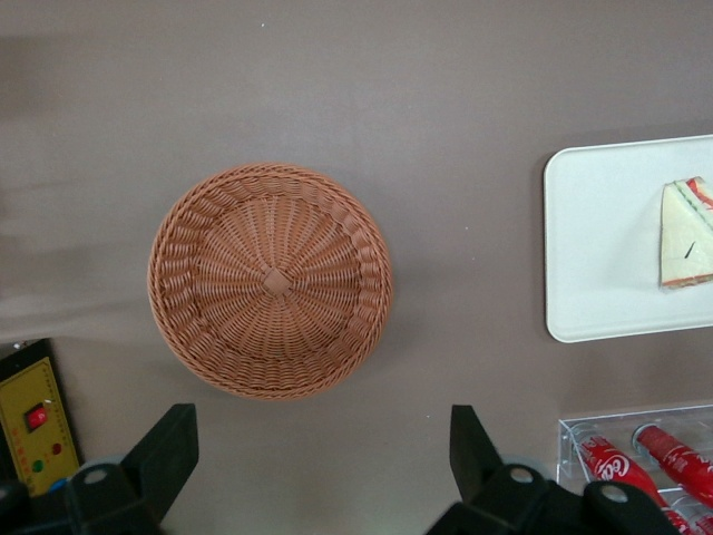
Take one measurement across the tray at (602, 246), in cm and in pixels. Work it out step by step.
Physical span ≈ 26.6 cm
Edge pixels: (628, 143), (630, 334)
Span in pixels = √((630 − 628)² + (334 − 143)²) = 191 px
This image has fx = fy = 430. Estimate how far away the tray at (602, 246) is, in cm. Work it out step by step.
Distance = focal length × physical span ÷ span in pixels = 430 × 26.6 ÷ 191 = 59.9 cm
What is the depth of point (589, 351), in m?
0.62
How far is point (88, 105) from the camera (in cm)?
52.5
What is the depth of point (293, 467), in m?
0.63
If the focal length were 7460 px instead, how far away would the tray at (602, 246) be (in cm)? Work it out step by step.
Distance = focal length × physical span ÷ span in pixels = 7460 × 26.6 ÷ 191 = 1038.9 cm
